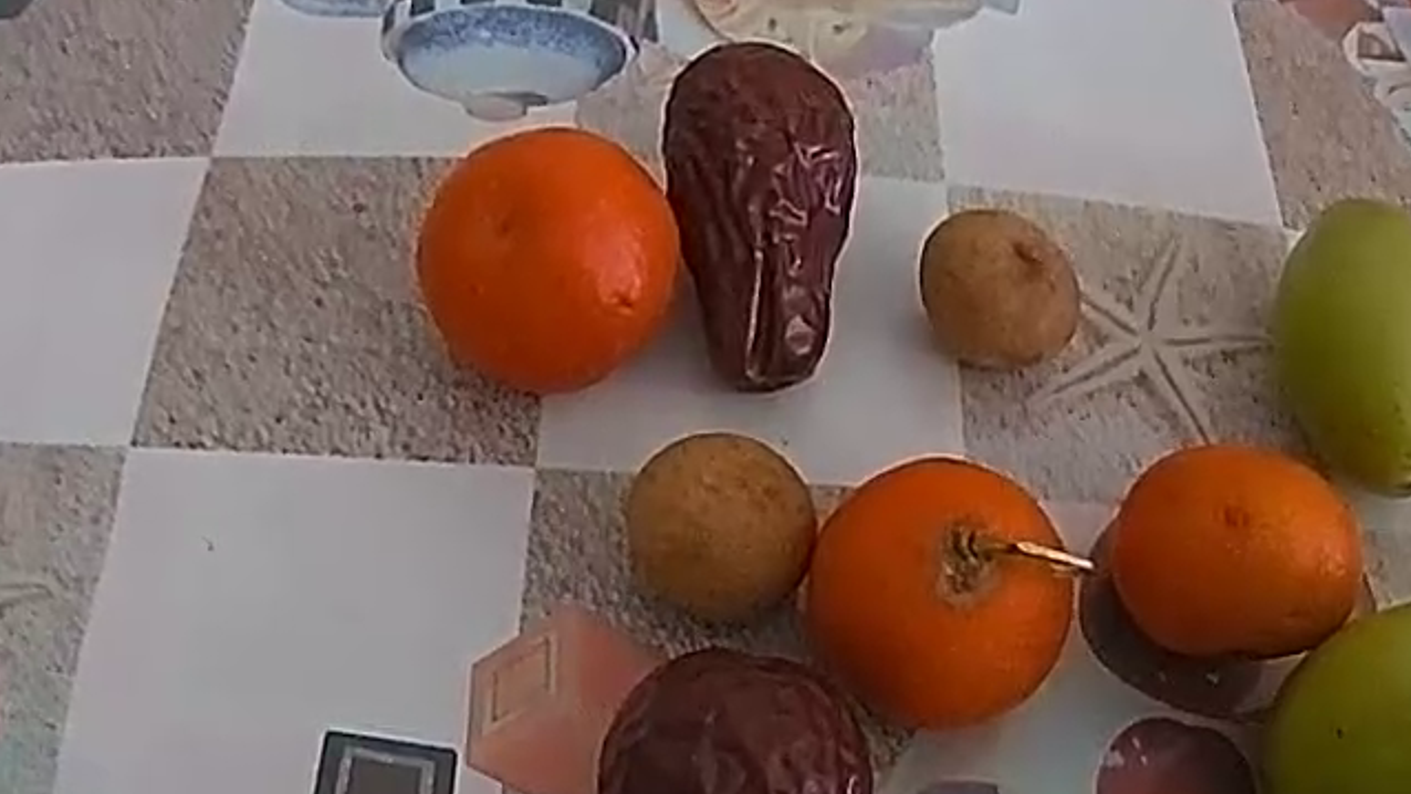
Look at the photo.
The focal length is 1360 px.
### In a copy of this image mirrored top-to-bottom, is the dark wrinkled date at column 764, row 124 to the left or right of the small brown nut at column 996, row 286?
left

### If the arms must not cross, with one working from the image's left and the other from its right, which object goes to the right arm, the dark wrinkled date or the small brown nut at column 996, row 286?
the small brown nut

